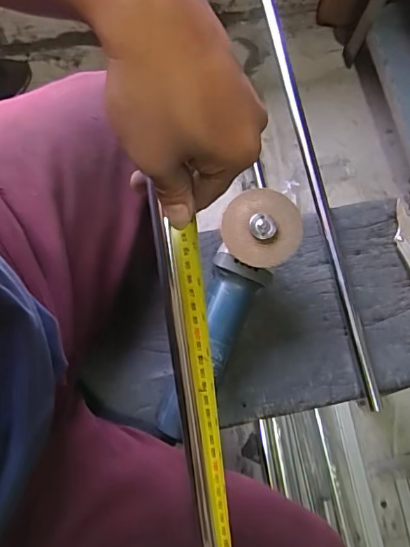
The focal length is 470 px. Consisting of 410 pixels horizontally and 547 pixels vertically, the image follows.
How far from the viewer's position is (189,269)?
1.102 ft

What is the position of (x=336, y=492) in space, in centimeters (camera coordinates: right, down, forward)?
(25.5, 42.3, 91.1)

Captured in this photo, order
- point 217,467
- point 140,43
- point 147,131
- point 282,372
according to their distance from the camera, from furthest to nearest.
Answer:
point 282,372 > point 217,467 > point 147,131 > point 140,43

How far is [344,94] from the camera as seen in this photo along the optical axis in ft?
3.707

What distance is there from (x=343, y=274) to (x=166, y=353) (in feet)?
0.821

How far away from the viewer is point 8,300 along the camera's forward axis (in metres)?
0.336

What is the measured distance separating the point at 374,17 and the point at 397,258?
0.621 metres

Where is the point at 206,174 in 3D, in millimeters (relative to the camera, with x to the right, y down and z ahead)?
(1, -60, 292)

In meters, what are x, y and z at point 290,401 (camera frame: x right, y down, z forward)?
(0.103, 0.156, 0.574)

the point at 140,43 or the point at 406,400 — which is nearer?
the point at 140,43

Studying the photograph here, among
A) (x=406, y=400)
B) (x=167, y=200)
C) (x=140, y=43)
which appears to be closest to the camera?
(x=140, y=43)

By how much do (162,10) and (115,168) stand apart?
11.63 inches

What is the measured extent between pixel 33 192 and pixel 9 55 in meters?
0.821

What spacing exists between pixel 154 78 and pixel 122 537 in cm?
33.8

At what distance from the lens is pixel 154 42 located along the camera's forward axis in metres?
0.232

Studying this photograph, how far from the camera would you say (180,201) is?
1.033 ft

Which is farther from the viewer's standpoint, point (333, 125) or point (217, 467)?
point (333, 125)

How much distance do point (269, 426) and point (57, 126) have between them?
0.655m

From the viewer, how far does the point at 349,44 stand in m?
1.108

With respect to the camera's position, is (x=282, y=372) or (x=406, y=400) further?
(x=406, y=400)

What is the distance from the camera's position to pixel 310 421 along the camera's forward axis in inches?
36.41

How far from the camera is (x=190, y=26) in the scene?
0.775 feet

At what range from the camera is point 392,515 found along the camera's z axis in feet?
2.993
